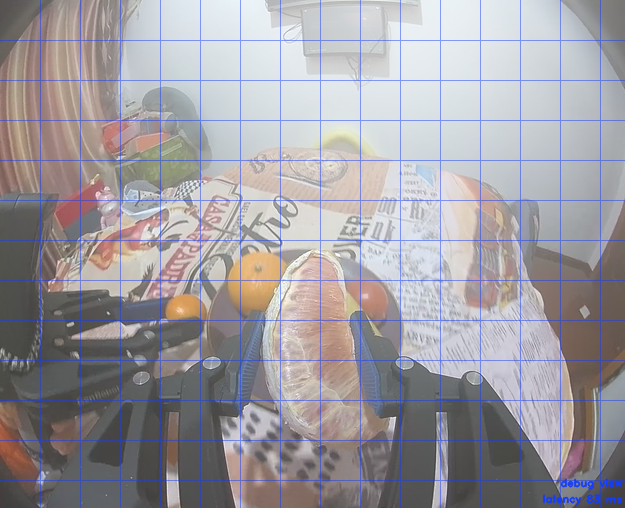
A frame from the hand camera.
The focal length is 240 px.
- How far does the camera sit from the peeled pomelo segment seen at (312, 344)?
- 4.1in
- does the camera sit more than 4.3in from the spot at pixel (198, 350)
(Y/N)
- Y
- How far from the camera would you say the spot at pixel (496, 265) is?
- 11.0in
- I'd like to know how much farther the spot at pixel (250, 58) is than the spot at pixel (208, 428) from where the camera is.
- 35.7in
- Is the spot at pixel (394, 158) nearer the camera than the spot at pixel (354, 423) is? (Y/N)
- N
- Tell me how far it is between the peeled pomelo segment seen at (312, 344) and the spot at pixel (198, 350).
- 6.5in
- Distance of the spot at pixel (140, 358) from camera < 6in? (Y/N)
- Y
